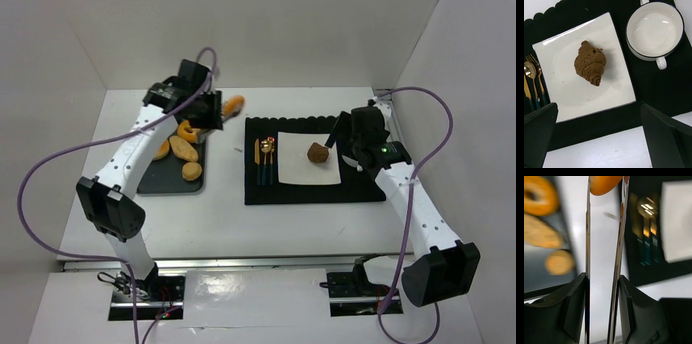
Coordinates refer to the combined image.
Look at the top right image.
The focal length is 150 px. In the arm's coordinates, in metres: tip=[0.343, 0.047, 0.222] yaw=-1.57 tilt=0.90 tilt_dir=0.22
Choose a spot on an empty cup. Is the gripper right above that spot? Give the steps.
Empty cup: pixel (654, 29)
Spot straight below the gripper: (624, 96)
Offset right in the image ≈ 0.065 m
Offset up in the image ≈ 0.143 m
Image right, in the arm's axes = (cos(yaw), sin(yaw)) = (cos(-1.57), sin(-1.57)) = (0.001, -1.000)
Image up, in the arm's axes = (-sin(yaw), cos(yaw)) = (1.000, 0.001)
Move = offset right · image right + offset up · image up = 0.065 · (0.001, -1.000) + 0.143 · (1.000, 0.001) = (0.143, -0.065) m
New position = tip + move = (0.343, 0.047) + (0.143, -0.065) = (0.486, -0.018) m
Distance to move = √(0.143² + (-0.065)²) = 0.157 m
Lined up (within 0.02 m)? 0.157 ≥ 0.02, so no
